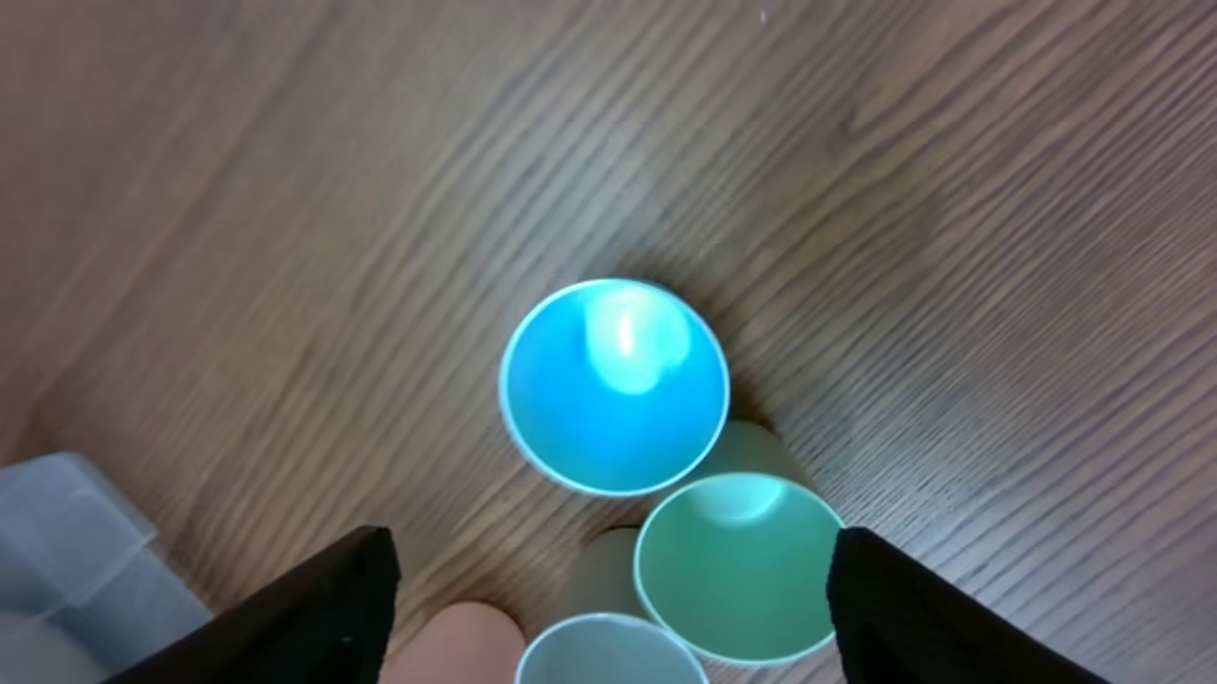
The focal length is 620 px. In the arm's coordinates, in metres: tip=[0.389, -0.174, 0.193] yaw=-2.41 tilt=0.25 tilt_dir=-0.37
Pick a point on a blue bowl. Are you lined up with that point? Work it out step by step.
Blue bowl: pixel (615, 380)
Going straight down, the gripper lands at: (653, 329)
Gap right in the image: about -0.018 m
Gap up in the image: about -0.026 m
Image right, in the arm's axes = (cos(yaw), sin(yaw)) = (cos(-2.41), sin(-2.41)) = (-0.744, -0.668)
Image up, in the arm's axes = (-sin(yaw), cos(yaw)) = (0.668, -0.744)
Move = gap right * image right + gap up * image up = -0.018 * (-0.744, -0.668) + (-0.026) * (0.668, -0.744) = (-0.004, 0.031) m
Target = tip + move = (0.389, -0.174) + (-0.004, 0.031) = (0.385, -0.143) m
Length of the move = sqrt((-0.004)^2 + 0.031^2) = 0.031 m
Lined up (within 0.02 m)? 0.031 >= 0.02, so no
